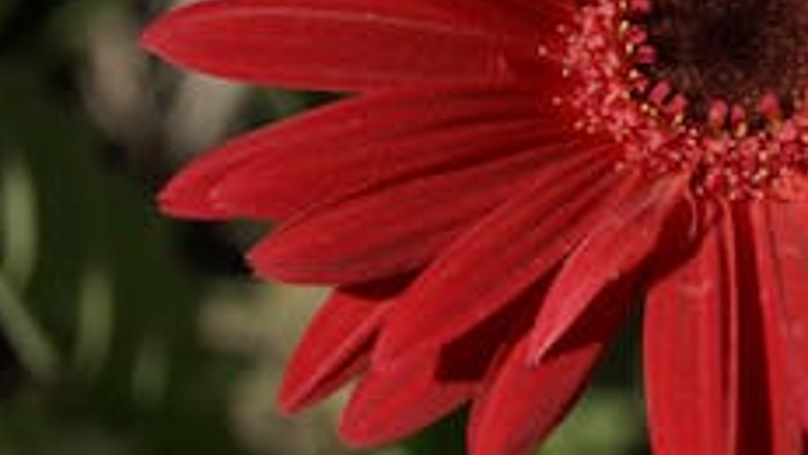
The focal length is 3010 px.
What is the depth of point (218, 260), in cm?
36.4
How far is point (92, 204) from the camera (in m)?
0.294
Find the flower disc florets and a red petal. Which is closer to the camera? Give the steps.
Flower disc florets: pixel (743, 29), depth ≈ 27.7 cm
Red petal: pixel (355, 152), depth ≈ 21.8 cm
Compare the depths: 21.8 < 27.7
Closer to the camera: red petal
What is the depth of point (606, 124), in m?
0.251
